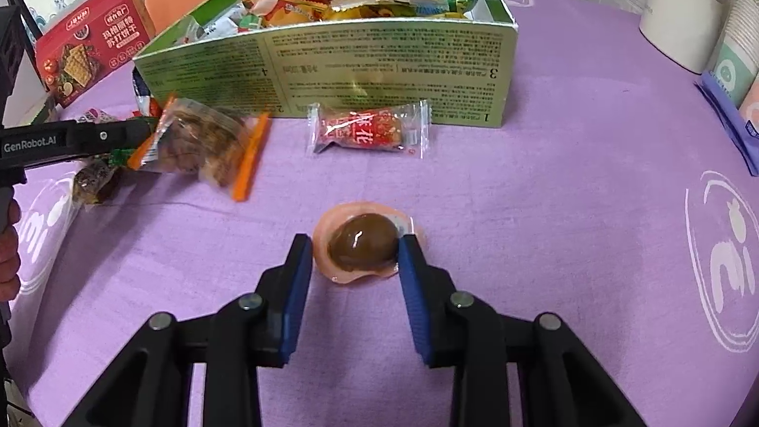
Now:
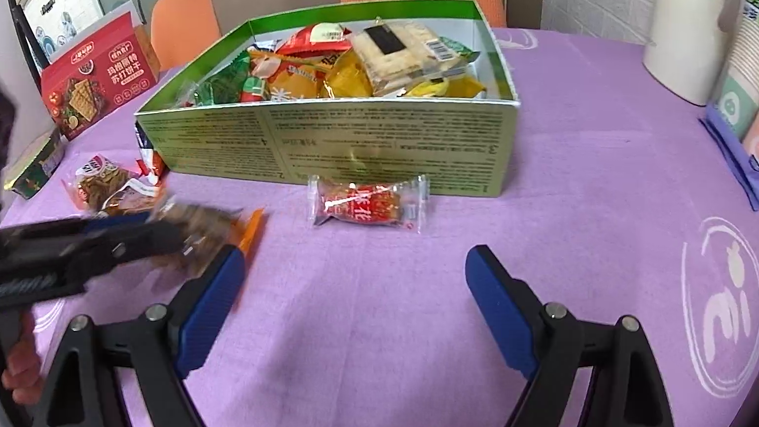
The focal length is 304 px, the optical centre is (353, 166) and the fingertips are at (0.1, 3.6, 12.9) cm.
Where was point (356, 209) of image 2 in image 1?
[358, 131]
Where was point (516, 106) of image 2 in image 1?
[516, 29]
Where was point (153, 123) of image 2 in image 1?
[152, 66]
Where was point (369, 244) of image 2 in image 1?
[370, 169]
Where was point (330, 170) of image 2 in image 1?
[330, 99]
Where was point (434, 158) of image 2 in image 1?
[436, 82]
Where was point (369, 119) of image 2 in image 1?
[370, 40]
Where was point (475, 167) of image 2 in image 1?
[476, 92]
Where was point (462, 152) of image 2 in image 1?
[463, 75]
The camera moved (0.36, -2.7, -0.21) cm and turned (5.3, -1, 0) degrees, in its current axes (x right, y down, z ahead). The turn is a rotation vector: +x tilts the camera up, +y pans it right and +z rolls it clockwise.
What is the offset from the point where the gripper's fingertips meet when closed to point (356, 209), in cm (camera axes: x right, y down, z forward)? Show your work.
Same point in image 1: (358, 131)
Lens distortion: small
Corrected for the turn = (358, 131) rotated by (-5.3, 1, 0) degrees = (363, 159)
Parallax in y = 159 - 209 = -50 px
Pixels from centre = 159 - 166 = -7 px
Depth = (focal length · move down - pixels from centre · move ahead) / parallax = (304 · (-2.7) - (-7) · (-0.21)) / (-50) = (-820.8 - 1.47) / (-50) = -822.27 / (-50) = 16.4 cm
Right of the camera = (x - centre x) · depth / focal length = (356 - 353) · 16.4 / 304 = 0.2 cm
Down from the camera = (y - centre y) · depth / focal length = (209 - 166) · 16.4 / 304 = 2.3 cm
From the fingertips = (right, down, depth) - fingertips = (0.2, 2.3, 16.4) - (0.1, 3.6, 12.9) = (0.1, -1.3, 3.5) cm
Between the fingers? no
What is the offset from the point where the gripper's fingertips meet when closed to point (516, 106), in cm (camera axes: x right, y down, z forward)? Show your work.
Same point in image 1: (516, 29)
Lens distortion: too large to triangulate
Estimated depth ≈ 12.6 cm
Right of the camera ≈ 7.7 cm
Down from the camera ≈ -2.8 cm
From the fingertips = (right, down, depth) - fingertips = (7.7, -2.8, 12.6) - (0.1, 3.6, 12.9) = (7.6, -6.4, -0.3) cm
Between the fingers? no
